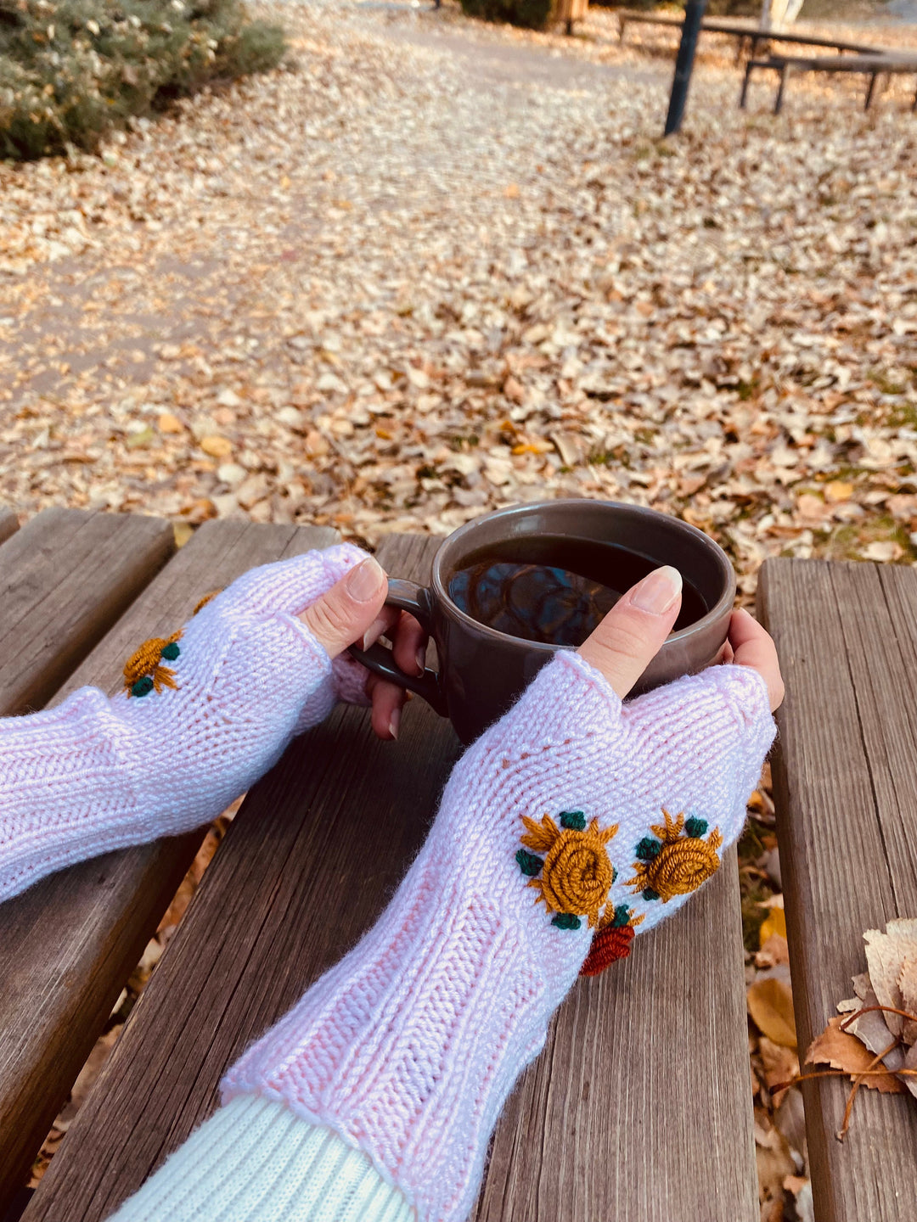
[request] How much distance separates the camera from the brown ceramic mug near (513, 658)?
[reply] around 40.4 centimeters
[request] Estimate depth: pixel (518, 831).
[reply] around 40.5 centimeters
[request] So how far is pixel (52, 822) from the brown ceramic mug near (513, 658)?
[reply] around 17.4 centimeters
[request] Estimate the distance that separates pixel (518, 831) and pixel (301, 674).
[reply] around 10.5 centimeters
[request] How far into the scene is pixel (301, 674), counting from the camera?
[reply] around 45.9 centimeters
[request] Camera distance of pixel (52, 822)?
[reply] around 43.8 centimeters
